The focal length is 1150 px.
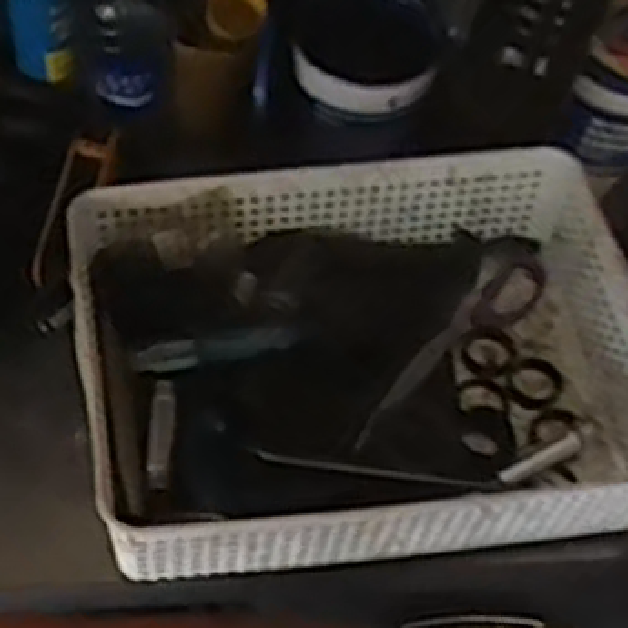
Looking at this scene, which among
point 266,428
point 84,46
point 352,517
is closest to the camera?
point 352,517

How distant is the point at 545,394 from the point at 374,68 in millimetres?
270

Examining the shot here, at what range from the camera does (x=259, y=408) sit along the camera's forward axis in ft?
2.342

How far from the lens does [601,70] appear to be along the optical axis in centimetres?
81.2

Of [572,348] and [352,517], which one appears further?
[572,348]

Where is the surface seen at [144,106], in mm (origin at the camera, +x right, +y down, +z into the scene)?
(-120, -147, 825)

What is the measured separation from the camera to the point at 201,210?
0.744 m

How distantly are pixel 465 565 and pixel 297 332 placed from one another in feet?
0.578

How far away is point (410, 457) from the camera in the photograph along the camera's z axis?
691mm

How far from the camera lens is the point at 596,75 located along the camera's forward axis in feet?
2.662

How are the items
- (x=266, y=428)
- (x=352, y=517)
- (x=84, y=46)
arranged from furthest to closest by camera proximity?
(x=84, y=46)
(x=266, y=428)
(x=352, y=517)

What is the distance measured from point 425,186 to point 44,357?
27.2cm

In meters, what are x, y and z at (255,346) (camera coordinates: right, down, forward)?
(-0.037, 0.021, 0.726)

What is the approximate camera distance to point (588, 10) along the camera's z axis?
74.1 cm

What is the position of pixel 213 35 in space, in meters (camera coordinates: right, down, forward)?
(-0.070, -0.192, 0.812)

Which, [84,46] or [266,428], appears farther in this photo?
[84,46]

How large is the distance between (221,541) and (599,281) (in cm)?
29.9

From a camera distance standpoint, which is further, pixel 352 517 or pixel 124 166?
pixel 124 166

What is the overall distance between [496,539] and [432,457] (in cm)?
6.7

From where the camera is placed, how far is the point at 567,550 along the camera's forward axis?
0.676 meters

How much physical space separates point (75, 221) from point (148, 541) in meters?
0.225

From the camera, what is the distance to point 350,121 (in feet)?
2.667

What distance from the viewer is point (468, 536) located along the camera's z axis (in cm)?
65.2
